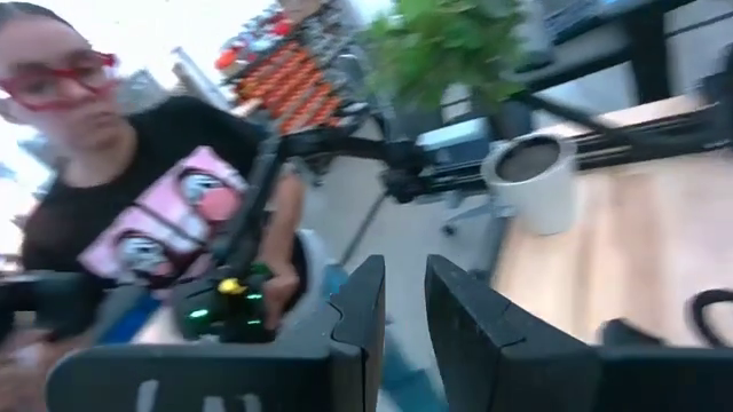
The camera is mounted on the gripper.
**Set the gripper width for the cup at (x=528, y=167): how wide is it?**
13.1 centimeters

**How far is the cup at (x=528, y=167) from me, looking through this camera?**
62.3 centimeters

